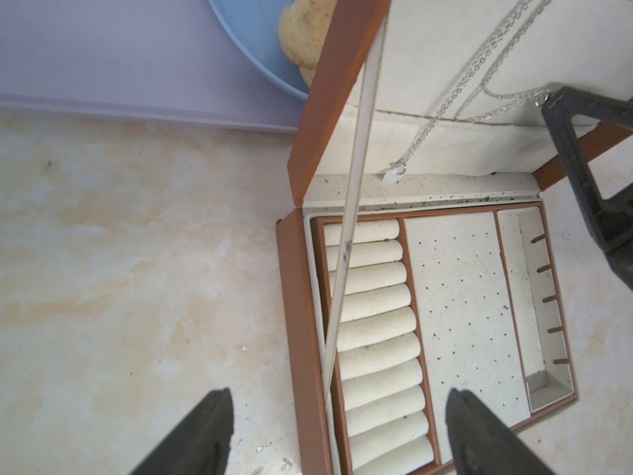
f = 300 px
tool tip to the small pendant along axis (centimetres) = 12.2
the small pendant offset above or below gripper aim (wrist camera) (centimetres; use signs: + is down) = -3.0
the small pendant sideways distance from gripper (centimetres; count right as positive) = 4.0
